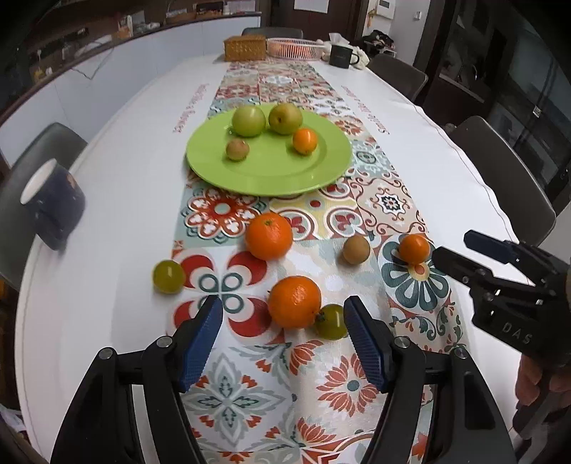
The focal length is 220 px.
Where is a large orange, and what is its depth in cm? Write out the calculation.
Position in the image: (268, 236)
Edges: (258, 259), (279, 215)
Size in pixels = √((279 - 258)² + (259 - 215)²) = 49 px
Actual size ≈ 4.0 cm
Distance = focal length · actual size / size in pixels = 220 · 4.0 / 49 = 18.0 cm
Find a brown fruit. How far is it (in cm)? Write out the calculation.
Position in the image: (356, 249)
Edges: (350, 237), (362, 262)
Size in pixels = √((362 - 350)² + (262 - 237)²) = 28 px
Actual size ≈ 2.5 cm
Distance = focal length · actual size / size in pixels = 220 · 2.5 / 28 = 19.6 cm
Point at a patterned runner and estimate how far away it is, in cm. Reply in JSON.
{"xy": [228, 403], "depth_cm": 12.8}
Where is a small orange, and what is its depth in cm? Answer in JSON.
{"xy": [305, 141], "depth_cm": 25.0}
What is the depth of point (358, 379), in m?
0.143
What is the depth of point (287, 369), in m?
0.147
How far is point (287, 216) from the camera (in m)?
0.220
